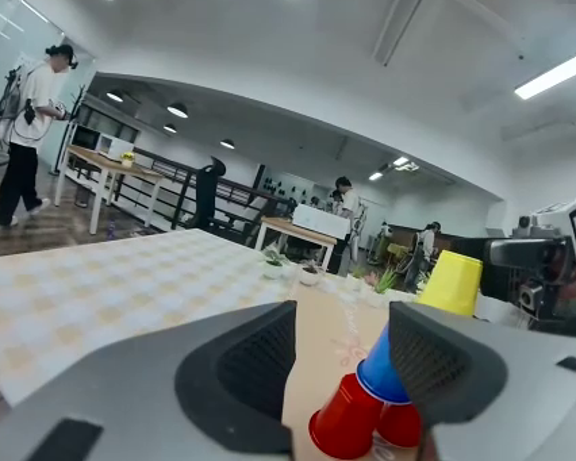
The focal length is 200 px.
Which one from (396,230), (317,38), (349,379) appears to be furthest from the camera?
(396,230)

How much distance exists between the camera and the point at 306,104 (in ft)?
7.964

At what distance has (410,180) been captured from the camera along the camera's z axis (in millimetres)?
4732

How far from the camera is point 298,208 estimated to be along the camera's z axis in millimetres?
2312

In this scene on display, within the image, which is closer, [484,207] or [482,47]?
[482,47]

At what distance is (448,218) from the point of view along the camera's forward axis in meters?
3.808

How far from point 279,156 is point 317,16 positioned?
3.325 m

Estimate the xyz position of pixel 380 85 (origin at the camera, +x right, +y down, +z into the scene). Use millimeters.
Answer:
(1246, -2095, 2279)

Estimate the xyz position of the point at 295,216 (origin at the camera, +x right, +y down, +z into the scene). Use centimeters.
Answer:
(8.1, -15.1, 231.6)

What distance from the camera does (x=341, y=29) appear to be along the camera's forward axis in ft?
6.555

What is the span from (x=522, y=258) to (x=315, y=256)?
358.5 centimetres

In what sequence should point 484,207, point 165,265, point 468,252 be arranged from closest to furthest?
point 468,252 → point 165,265 → point 484,207

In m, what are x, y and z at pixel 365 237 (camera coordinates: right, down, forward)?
(2.015, 0.208, 5.080)

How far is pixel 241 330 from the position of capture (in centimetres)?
7.4

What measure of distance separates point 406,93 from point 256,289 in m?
3.265

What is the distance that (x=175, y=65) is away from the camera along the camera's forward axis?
2.597m

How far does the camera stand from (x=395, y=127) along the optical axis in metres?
2.308

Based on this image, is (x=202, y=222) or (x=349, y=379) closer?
(x=349, y=379)

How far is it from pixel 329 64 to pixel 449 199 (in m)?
4.100

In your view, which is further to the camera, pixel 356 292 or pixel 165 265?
pixel 356 292

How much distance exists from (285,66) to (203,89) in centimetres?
129.5

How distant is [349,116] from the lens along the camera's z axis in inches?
93.43

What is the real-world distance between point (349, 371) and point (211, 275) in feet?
1.260
